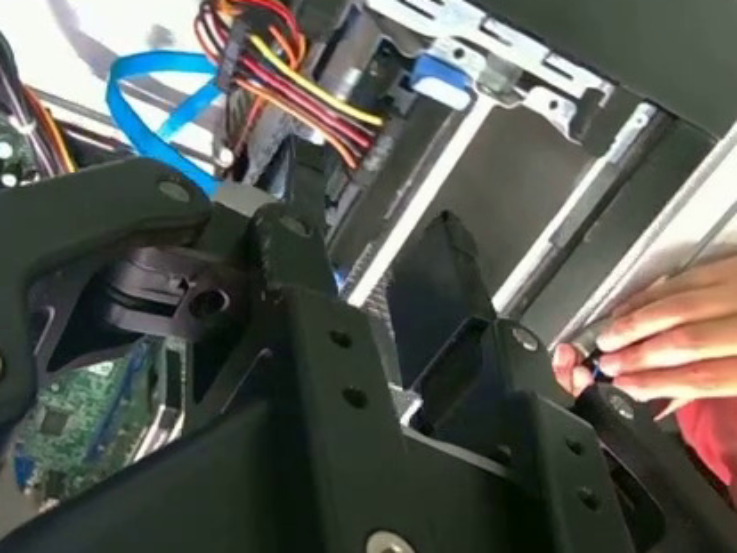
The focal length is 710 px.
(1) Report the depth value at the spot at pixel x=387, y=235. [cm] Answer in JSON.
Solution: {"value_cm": 23.4}
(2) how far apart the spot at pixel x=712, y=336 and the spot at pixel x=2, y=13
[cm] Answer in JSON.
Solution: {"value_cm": 43.2}
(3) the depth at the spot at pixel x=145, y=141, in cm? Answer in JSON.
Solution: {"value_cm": 19.2}
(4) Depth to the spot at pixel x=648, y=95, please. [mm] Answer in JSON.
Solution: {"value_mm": 202}
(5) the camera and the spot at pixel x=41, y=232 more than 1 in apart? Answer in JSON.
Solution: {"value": true}
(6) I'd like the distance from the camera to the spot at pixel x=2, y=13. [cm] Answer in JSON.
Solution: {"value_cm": 30.5}
